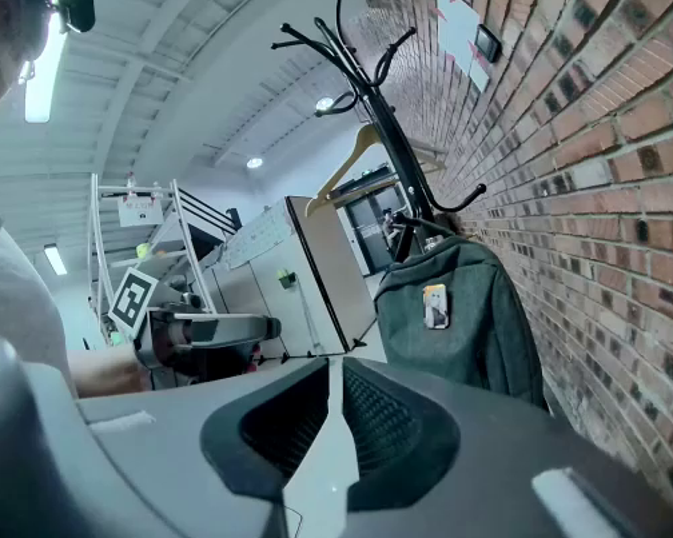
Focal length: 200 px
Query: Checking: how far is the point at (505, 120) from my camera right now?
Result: 0.444 m
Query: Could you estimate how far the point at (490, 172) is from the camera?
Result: 0.745 m
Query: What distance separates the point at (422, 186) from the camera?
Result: 0.377 m
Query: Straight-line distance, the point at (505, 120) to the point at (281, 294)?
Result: 2.429 m
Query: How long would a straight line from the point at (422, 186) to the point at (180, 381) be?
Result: 0.501 m
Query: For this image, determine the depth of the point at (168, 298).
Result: 0.206 m
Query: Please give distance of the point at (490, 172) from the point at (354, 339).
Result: 2.117 m
